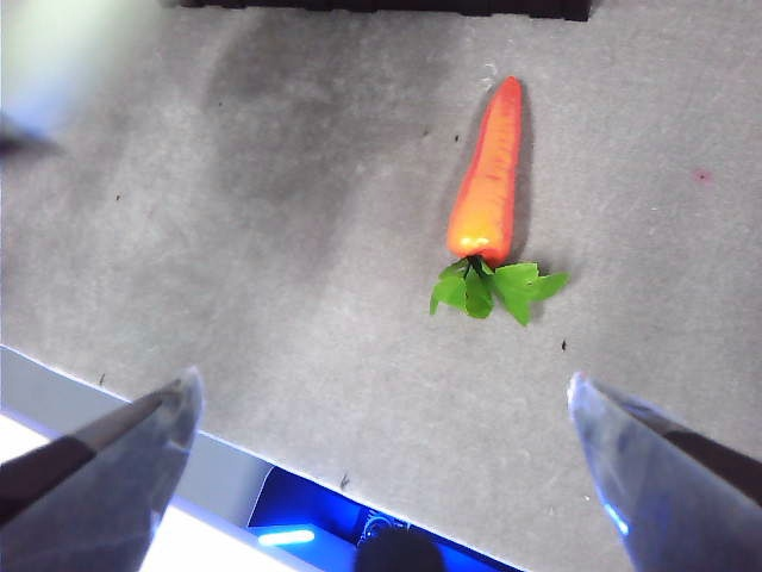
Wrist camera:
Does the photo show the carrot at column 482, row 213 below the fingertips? No.
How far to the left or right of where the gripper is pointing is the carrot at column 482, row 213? Right by 2.3in.
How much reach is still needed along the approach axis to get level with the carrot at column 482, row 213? 8.1in.
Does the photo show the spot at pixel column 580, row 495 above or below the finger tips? Below.
